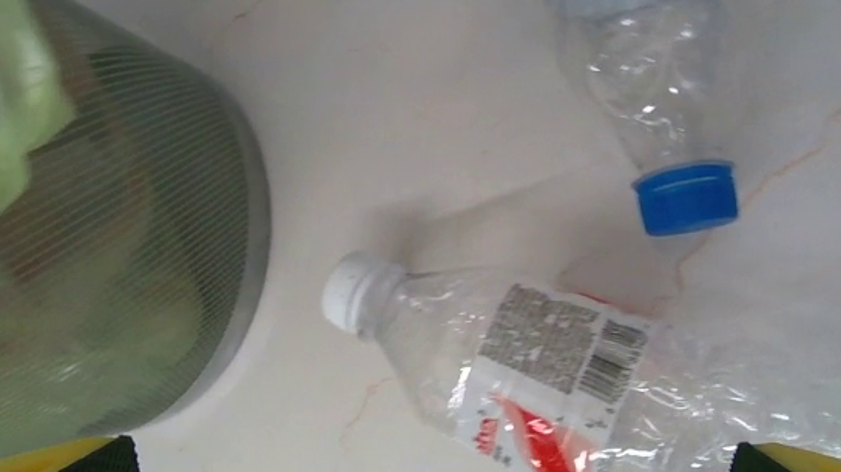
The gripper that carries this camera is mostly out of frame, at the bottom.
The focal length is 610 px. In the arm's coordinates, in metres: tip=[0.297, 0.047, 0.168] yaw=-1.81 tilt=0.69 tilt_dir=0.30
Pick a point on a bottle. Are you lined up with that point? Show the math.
Bottle: pixel (576, 392)
Where the gripper would land if it went straight down: (556, 397)
Error right in the picture ~ 0.006 m
Error up in the picture ~ 0.002 m
Picture right, in the arm's axes = (cos(yaw), sin(yaw)) = (cos(-1.81), sin(-1.81)) = (-0.237, -0.972)
Picture up, in the arm's axes = (-sin(yaw), cos(yaw)) = (0.972, -0.237)
Move = error right * picture right + error up * picture up = 0.006 * (-0.237, -0.972) + 0.002 * (0.972, -0.237) = (0.001, -0.006) m
New position = tip + move = (0.297, 0.047) + (0.001, -0.006) = (0.298, 0.041) m
Distance to move = sqrt(0.001**2 + (-0.006)**2) = 0.006 m
Lined up (within 0.02 m)? 0.006 < 0.02, so yes
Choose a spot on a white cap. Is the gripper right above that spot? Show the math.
White cap: pixel (360, 272)
Where the gripper would land if it went straight down: (556, 397)
Error right in the picture ~ -0.079 m
Error up in the picture ~ 0.041 m
Picture right, in the arm's axes = (cos(yaw), sin(yaw)) = (cos(-1.81), sin(-1.81)) = (-0.237, -0.972)
Picture up, in the arm's axes = (-sin(yaw), cos(yaw)) = (0.972, -0.237)
Move = error right * picture right + error up * picture up = -0.079 * (-0.237, -0.972) + 0.041 * (0.972, -0.237) = (0.059, 0.067) m
New position = tip + move = (0.297, 0.047) + (0.059, 0.067) = (0.356, 0.114) m
Distance to move = sqrt(0.059**2 + 0.067**2) = 0.089 m
Lined up (within 0.02 m)? 0.089 >= 0.02, so no
